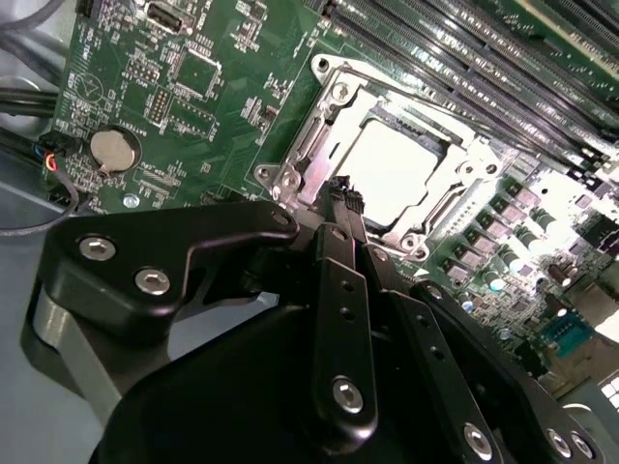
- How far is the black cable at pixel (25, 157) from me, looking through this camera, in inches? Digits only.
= 7.7
